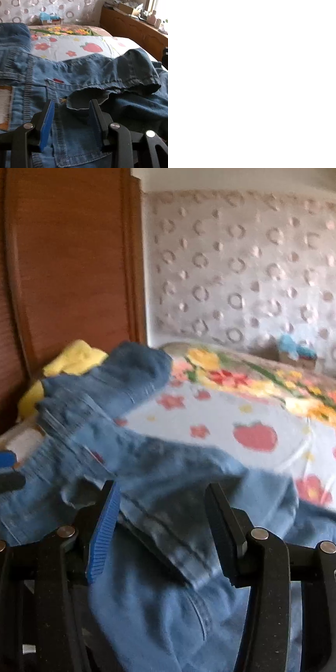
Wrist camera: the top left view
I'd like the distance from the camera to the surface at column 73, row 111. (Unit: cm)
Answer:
19
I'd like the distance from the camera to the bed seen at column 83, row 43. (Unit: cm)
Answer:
44
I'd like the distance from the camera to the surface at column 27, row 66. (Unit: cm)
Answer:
20
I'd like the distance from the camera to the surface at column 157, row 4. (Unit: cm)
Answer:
142
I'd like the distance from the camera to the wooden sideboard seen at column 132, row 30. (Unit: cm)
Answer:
155
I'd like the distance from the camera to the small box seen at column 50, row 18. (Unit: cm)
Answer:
169
